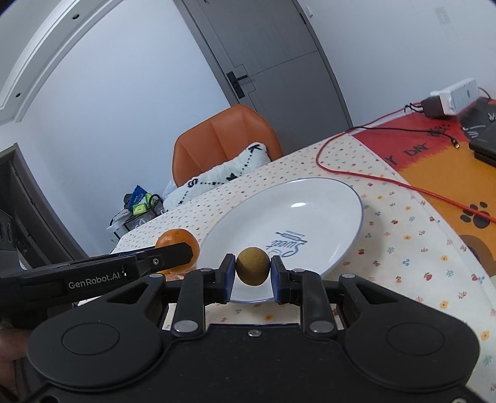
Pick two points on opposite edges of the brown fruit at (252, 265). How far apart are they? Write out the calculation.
Real size ≈ 2.3 cm
Endpoints: (252, 247), (252, 285)
Apparent size = 285 - 247 = 38 px
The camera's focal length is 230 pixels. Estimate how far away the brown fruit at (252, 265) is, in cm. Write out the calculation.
Depth = focal length × real size / apparent size = 230 × 2.3 / 38 = 13.9 cm
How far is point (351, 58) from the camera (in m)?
1.158
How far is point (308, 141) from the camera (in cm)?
192.2
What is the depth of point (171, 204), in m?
0.916
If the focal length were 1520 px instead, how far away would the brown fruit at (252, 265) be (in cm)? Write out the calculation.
Depth = focal length × real size / apparent size = 1520 × 2.3 / 38 = 92.0 cm
